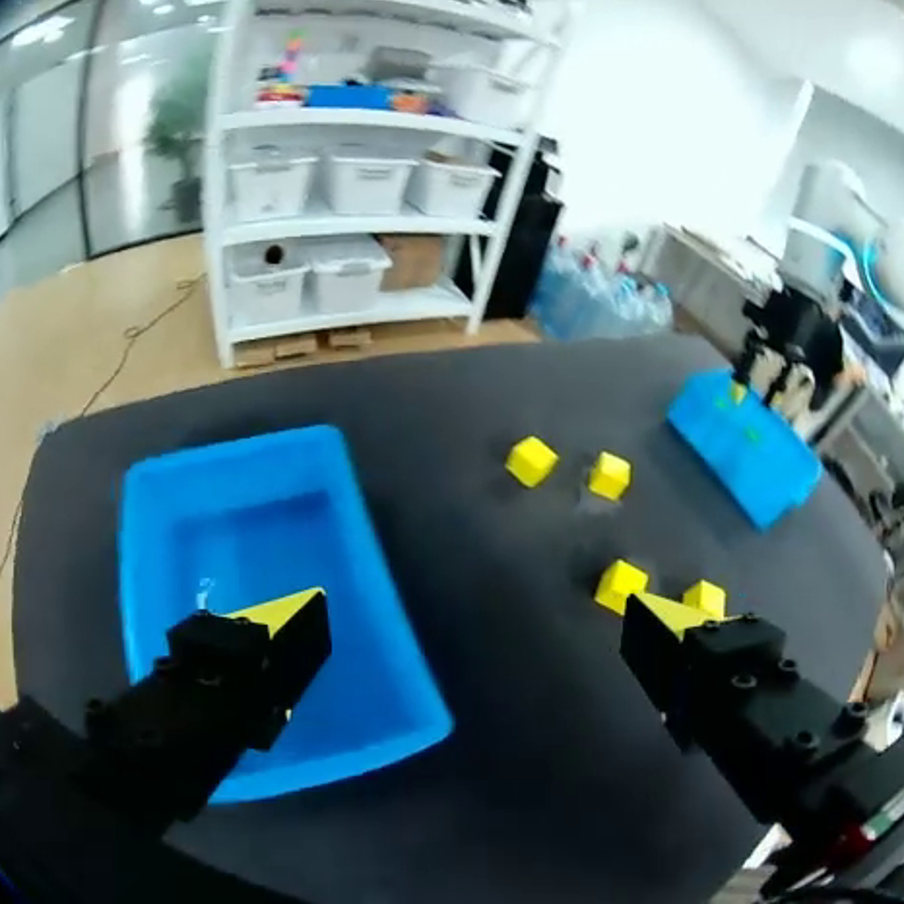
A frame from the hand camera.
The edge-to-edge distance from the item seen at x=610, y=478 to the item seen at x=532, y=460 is 46mm.
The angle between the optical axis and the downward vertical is 42°.
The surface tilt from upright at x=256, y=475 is 2°.
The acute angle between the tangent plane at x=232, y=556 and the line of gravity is 89°.
